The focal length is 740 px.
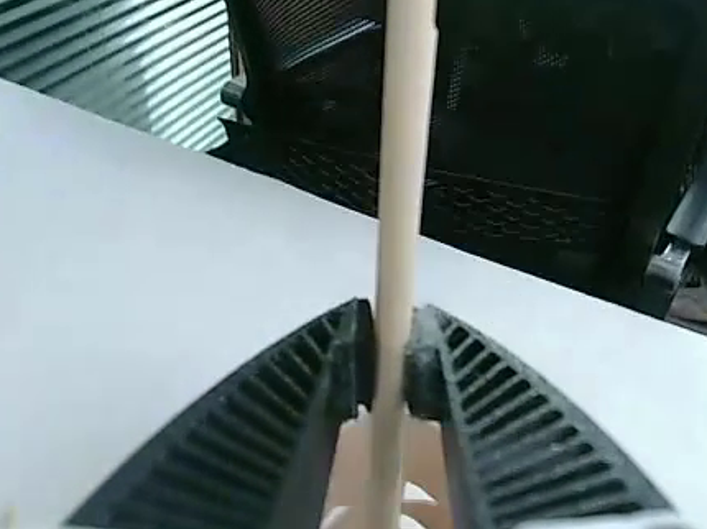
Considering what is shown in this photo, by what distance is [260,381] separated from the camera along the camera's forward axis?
0.111 m

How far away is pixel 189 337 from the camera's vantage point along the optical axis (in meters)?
0.443

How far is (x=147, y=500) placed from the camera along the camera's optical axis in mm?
90

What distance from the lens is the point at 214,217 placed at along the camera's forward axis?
525 millimetres

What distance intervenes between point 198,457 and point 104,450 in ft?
1.022

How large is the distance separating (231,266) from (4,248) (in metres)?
0.147

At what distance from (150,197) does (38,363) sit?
0.152 meters

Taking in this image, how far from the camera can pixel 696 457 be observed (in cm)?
37.8

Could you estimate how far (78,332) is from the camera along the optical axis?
0.447 m

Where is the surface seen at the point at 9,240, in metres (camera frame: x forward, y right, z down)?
(0.506, -0.224, -0.016)

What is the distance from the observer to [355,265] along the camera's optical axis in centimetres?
49.1

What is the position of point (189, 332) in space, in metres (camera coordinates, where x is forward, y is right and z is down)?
(0.447, -0.095, 0.039)

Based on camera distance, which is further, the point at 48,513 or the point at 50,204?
the point at 50,204

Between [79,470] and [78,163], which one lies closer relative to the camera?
[79,470]

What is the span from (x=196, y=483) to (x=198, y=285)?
0.393 m

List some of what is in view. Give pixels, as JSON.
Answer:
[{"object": "black chair", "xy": [546, 69]}, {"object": "chopstick", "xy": [410, 69]}]

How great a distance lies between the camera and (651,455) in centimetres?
37.9

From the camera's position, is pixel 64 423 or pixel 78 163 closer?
pixel 64 423
